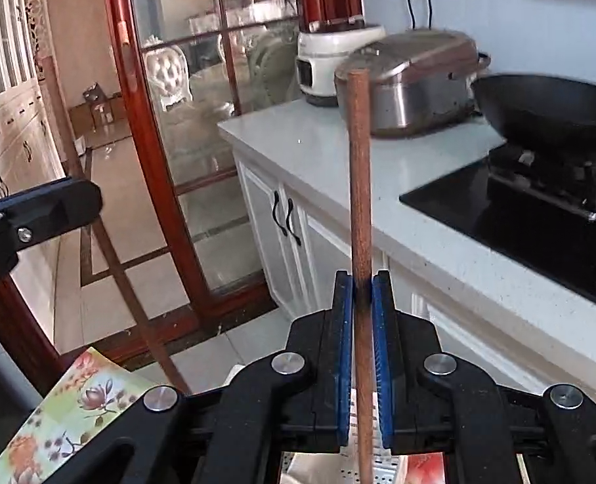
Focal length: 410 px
Prompt: distance camera the spot at (27, 107)
Response: Approximately 230.8 centimetres

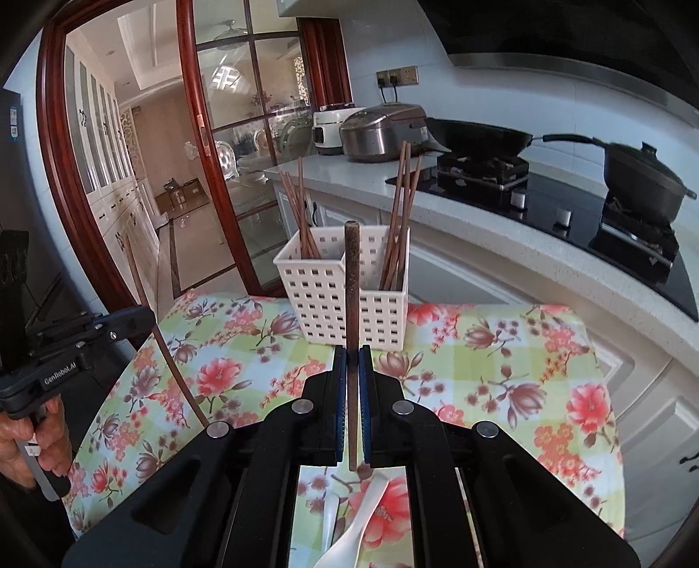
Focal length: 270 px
Prompt: distance camera the spot at (131, 350)
Response: Approximately 107.1 centimetres

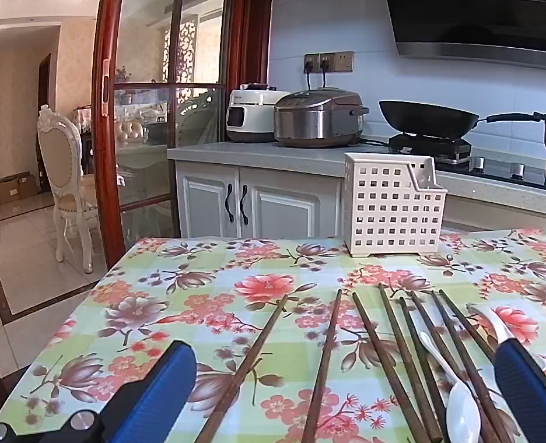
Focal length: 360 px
Prompt: distance camera the spot at (326, 83)
Response: Approximately 150.6 centimetres

